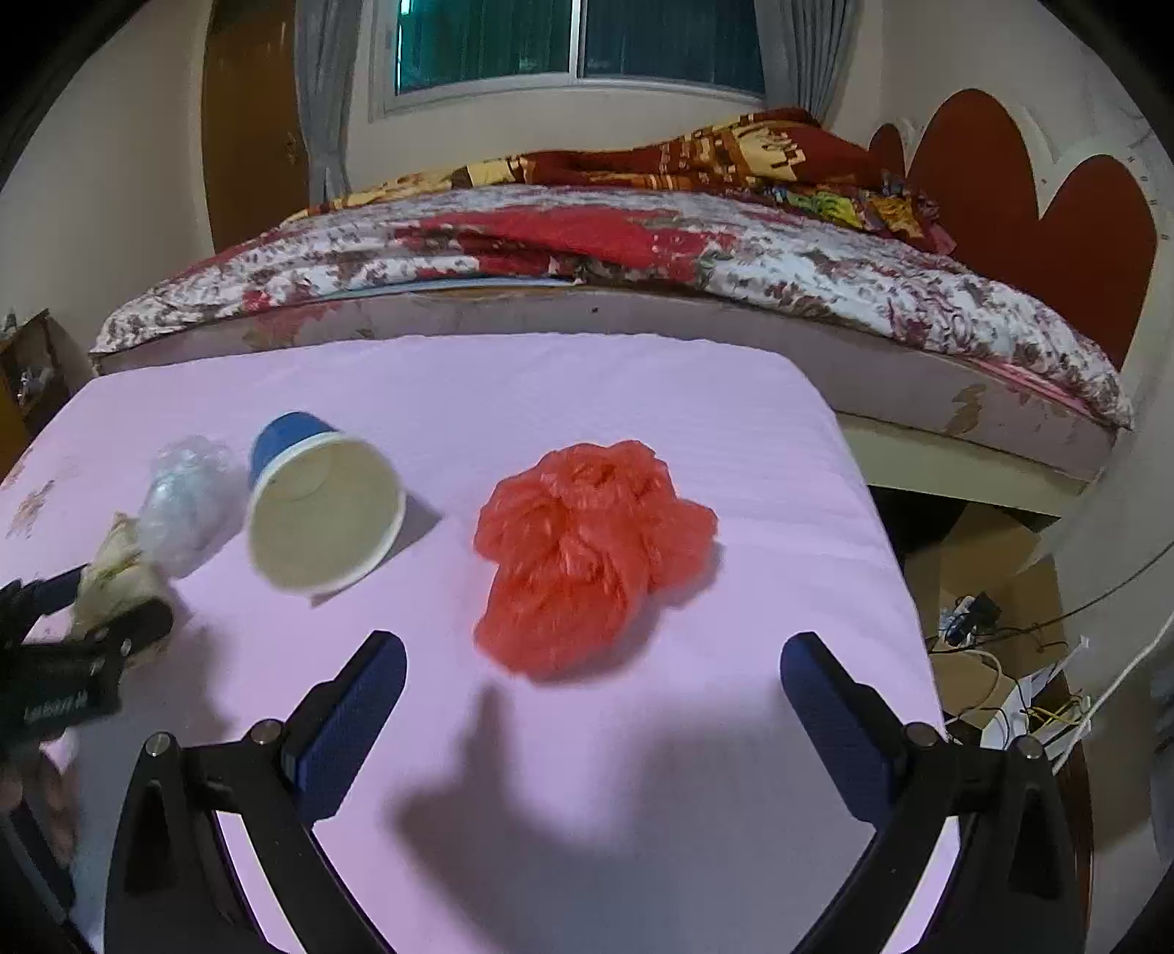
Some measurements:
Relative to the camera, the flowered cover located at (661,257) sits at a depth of 36 cm.
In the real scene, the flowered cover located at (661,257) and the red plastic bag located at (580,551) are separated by 33 cm, point to point.
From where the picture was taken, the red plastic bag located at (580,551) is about 14 cm away.
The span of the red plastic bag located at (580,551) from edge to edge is 9 cm.
